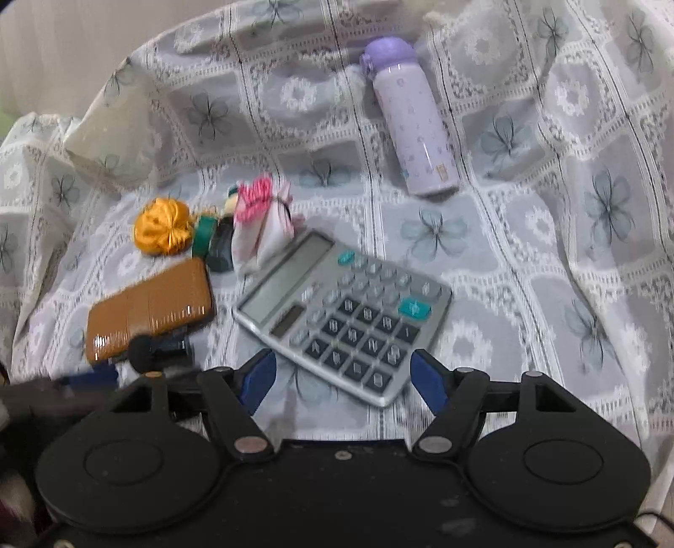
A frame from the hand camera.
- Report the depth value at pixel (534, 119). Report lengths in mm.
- Roughly 279 mm from the viewpoint.
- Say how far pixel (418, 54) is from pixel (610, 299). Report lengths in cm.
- It comes to 33.1 cm.
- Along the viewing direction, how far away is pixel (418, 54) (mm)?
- 297 mm, roughly.
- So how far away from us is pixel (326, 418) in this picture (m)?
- Looks like 0.188 m.
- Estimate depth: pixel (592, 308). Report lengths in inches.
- 8.2 in from the camera.
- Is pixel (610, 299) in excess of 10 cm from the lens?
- yes
